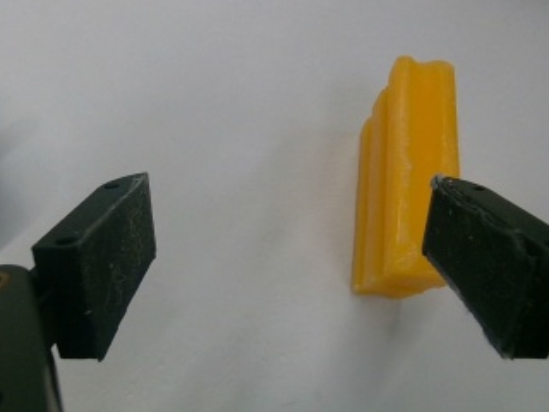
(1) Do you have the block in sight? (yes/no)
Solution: Yes.
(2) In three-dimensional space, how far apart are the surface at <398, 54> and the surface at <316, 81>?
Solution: 0.066 m.
